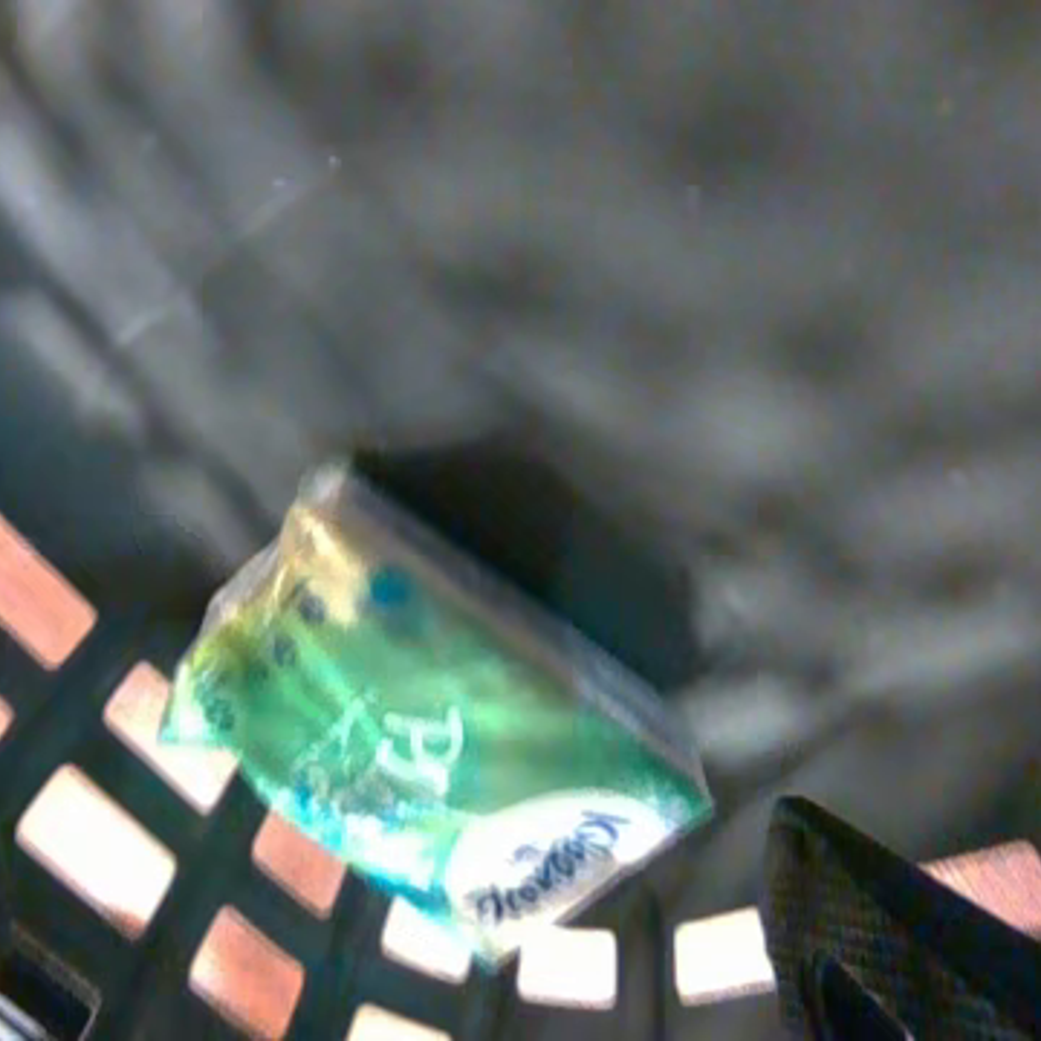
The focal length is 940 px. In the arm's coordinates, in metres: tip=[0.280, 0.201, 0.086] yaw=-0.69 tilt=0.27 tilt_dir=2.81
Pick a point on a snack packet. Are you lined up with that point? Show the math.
Snack packet: pixel (435, 727)
Spot straight below the gripper: (455, 625)
Error right in the image: about -0.001 m
Error up in the image: about -0.014 m
Image right, in the arm's axes = (cos(yaw), sin(yaw)) = (cos(-0.69), sin(-0.69)) = (0.771, -0.637)
Image up, in the arm's axes = (-sin(yaw), cos(yaw)) = (0.637, 0.771)
Move = error right * image right + error up * image up = -0.001 * (0.771, -0.637) + (-0.014) * (0.637, 0.771) = (-0.010, -0.010) m
Target = tip + move = (0.280, 0.201) + (-0.010, -0.010) = (0.270, 0.191) m
Distance to move = sqrt((-0.010)^2 + (-0.010)^2) = 0.014 m
Lined up (within 0.02 m)? 0.014 < 0.02, so yes
